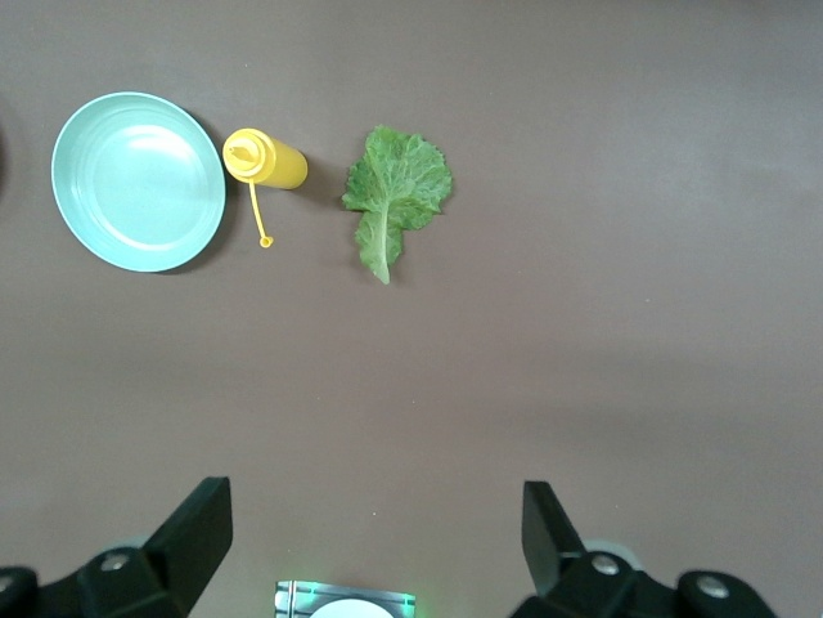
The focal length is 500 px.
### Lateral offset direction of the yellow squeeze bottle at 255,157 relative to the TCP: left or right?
left

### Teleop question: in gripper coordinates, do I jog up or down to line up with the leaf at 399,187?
up

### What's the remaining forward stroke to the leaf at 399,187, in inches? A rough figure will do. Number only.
17

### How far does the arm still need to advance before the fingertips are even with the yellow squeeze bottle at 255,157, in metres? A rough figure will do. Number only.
0.29

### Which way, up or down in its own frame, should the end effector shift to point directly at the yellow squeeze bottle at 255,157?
up

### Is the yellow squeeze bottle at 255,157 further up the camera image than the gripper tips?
yes

